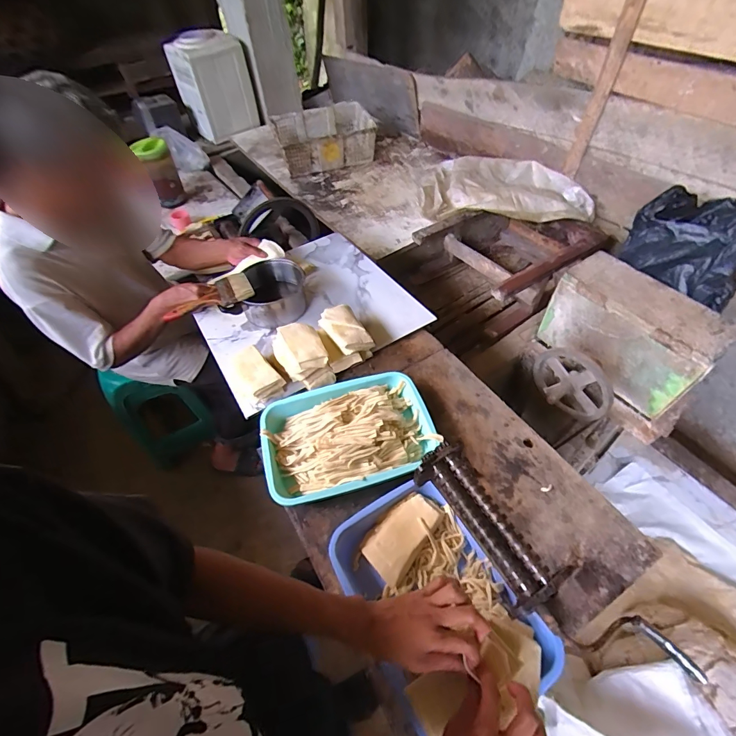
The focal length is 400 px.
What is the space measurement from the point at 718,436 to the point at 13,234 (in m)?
2.37

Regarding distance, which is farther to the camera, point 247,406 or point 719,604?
point 719,604

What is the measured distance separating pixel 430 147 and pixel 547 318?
1.40 metres

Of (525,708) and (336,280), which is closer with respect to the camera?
(525,708)

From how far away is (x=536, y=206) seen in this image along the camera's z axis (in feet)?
4.90

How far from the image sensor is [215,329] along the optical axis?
1.00 m

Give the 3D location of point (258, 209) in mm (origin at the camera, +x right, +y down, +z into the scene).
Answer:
(-319, -463, 1157)

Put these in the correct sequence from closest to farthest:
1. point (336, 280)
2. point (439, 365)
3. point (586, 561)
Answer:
1. point (586, 561)
2. point (439, 365)
3. point (336, 280)

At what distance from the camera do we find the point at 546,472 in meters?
0.71

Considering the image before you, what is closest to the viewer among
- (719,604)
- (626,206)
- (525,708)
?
(525,708)

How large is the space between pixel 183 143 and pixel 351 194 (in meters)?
0.91

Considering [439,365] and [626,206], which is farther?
[626,206]

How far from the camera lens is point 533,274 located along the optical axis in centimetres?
126.2

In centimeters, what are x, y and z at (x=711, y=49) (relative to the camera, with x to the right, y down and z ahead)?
(96.0, -88.8, 110.7)

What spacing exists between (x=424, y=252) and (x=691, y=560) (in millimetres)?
1454

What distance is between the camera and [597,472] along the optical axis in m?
1.54

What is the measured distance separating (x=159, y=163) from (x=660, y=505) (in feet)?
7.86

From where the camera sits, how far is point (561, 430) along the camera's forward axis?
1.13m

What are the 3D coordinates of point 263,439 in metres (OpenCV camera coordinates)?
(-0.192, 0.131, 0.728)

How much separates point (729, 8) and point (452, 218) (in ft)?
2.88

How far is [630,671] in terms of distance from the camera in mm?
1014

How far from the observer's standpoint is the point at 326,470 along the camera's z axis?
696mm

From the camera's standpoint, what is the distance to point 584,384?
37.26 inches
